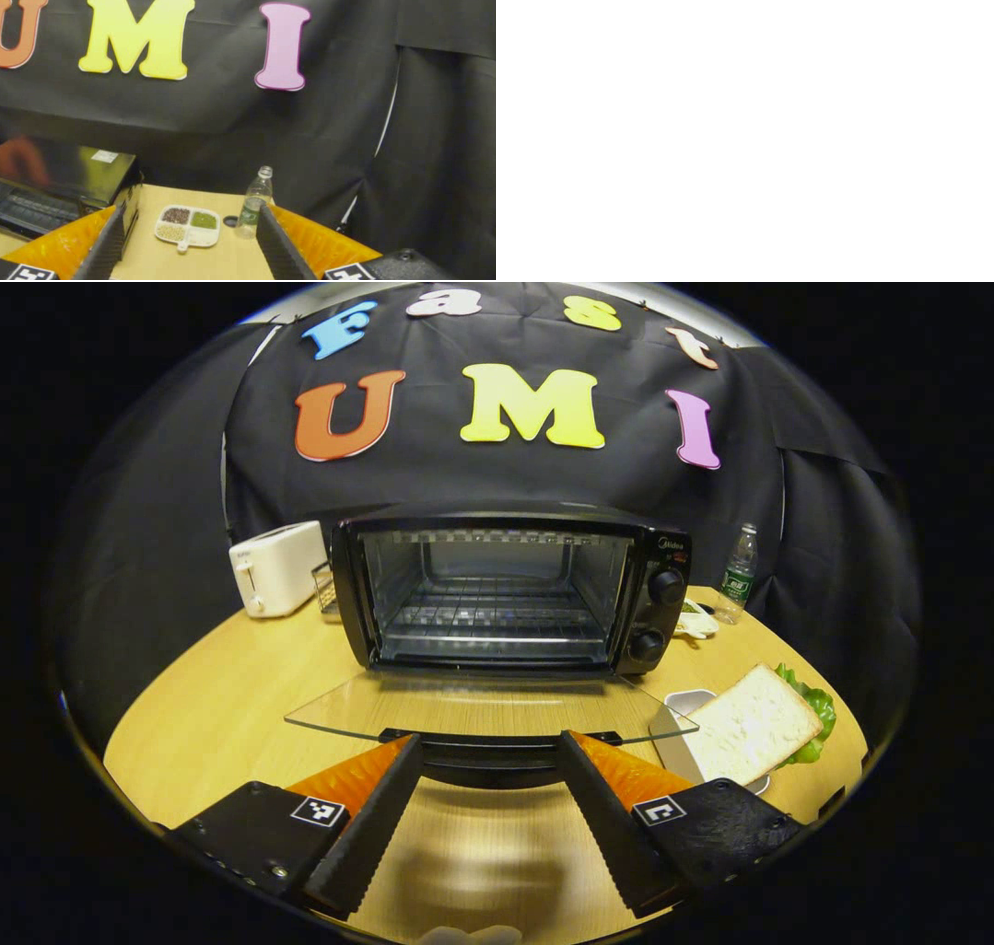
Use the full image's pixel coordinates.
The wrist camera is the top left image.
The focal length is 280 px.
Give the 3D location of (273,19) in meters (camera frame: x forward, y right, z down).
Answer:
(0.711, 0.090, -0.391)

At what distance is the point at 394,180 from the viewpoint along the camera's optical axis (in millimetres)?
782

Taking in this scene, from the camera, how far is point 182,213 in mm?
654

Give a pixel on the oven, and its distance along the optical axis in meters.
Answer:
(48, 184), 0.382 meters

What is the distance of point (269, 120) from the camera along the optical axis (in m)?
0.821

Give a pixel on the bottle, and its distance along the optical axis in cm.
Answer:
(254, 202), 59.0 cm

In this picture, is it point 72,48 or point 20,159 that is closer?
point 20,159

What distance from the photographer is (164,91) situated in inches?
29.42

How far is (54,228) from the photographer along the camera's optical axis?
459 millimetres

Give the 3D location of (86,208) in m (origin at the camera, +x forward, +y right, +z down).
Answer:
(0.374, -0.256, 0.138)

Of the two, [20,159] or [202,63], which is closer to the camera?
[20,159]

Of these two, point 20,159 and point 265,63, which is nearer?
point 20,159

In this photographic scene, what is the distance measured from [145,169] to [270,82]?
0.500 metres

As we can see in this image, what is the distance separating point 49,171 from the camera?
1.380 ft

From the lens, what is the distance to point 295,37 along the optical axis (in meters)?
0.739

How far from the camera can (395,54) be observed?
2.588 feet

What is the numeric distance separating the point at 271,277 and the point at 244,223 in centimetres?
16.6

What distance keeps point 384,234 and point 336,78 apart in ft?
1.968

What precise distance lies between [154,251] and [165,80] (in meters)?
0.530
